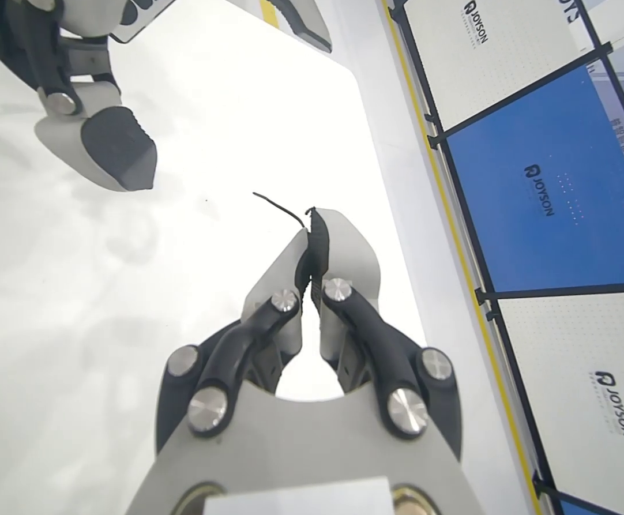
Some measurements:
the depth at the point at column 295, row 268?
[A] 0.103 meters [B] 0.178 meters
A
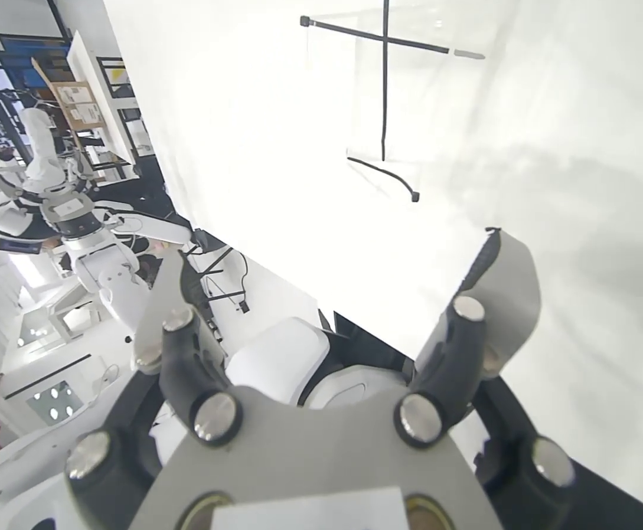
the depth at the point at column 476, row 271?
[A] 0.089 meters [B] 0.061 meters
A
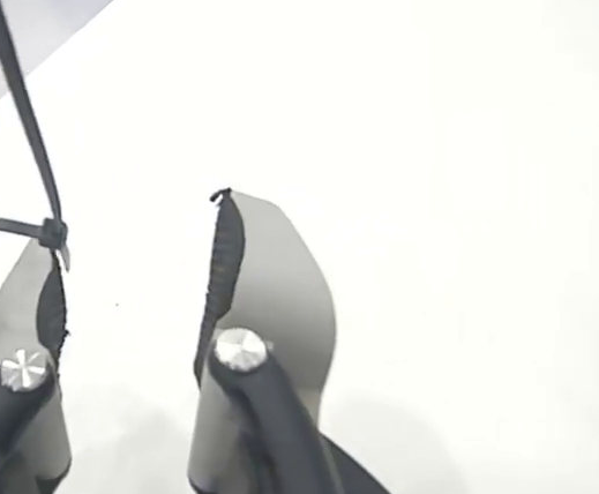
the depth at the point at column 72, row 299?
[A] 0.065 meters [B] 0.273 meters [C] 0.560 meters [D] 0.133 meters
B
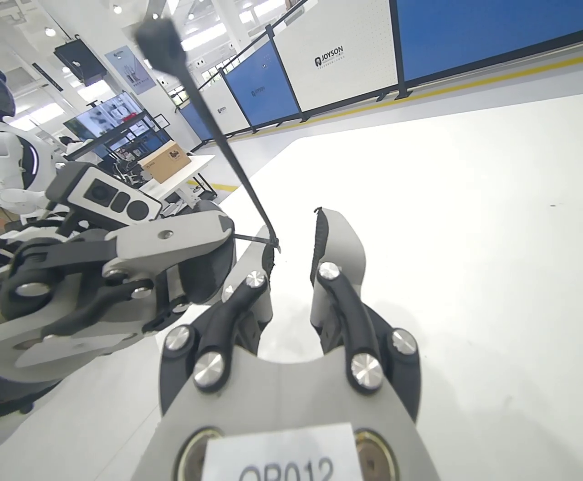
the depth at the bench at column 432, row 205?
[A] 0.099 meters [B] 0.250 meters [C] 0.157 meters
B
